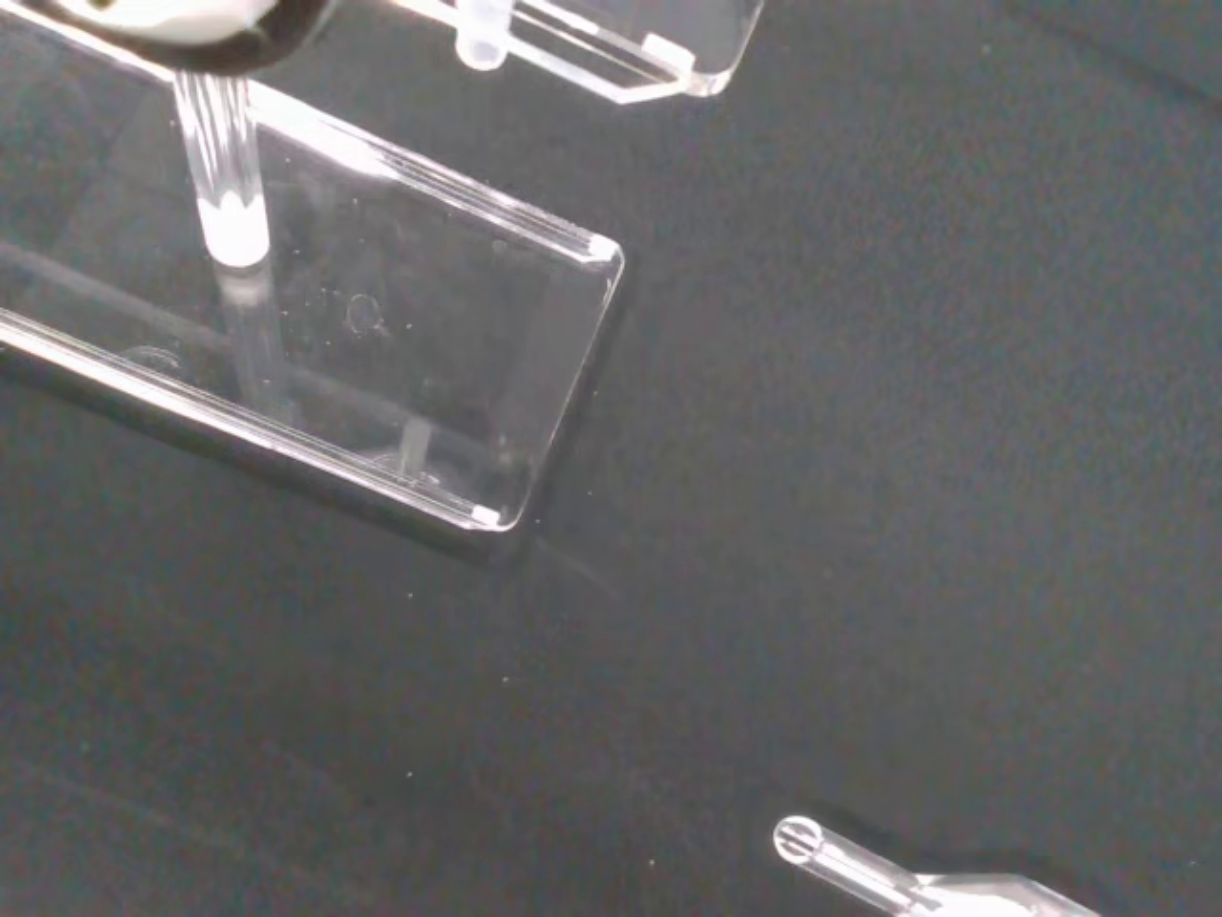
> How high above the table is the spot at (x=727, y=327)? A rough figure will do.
0mm
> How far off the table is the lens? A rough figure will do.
308mm
